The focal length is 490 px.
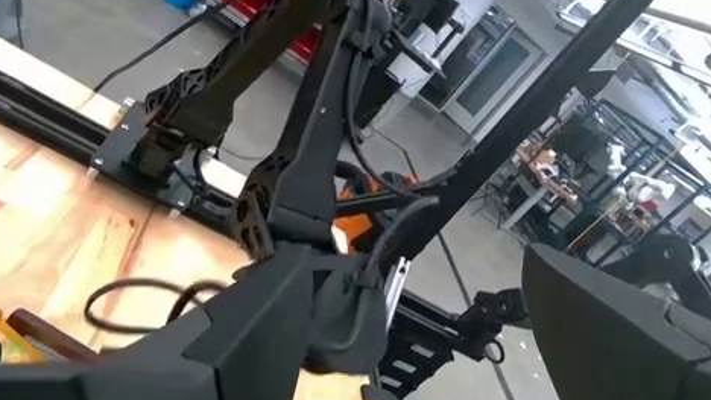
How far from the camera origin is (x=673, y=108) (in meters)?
4.457

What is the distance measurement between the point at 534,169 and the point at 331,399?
478.3cm

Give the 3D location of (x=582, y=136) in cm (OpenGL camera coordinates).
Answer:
(225.3, 63.4, -474.8)

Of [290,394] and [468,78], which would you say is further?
[468,78]

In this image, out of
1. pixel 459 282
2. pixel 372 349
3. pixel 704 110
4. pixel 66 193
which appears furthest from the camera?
pixel 704 110

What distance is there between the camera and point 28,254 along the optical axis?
47.1cm

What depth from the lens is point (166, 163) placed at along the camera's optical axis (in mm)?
630

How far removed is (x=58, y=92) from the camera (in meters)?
0.683

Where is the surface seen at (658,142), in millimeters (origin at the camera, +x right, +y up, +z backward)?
(2893, 551, -4525)

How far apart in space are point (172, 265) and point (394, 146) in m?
4.375

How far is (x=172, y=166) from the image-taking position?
2.109 feet

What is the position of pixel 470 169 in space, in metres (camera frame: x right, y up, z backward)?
(0.160, 0.043, -0.677)

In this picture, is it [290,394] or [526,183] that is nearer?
[290,394]

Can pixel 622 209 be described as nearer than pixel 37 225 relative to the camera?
No

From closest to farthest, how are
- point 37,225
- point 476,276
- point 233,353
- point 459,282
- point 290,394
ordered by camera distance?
point 233,353 → point 290,394 → point 37,225 → point 459,282 → point 476,276

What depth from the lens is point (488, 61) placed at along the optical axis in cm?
487.0

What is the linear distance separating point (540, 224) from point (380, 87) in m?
2.299

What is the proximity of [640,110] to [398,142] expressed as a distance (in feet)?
7.709

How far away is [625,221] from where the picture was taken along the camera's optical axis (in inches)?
183.67

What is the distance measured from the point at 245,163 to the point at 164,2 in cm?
200.0

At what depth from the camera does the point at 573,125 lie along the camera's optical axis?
15.659 ft

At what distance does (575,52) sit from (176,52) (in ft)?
10.688

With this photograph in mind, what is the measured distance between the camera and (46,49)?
240.2cm
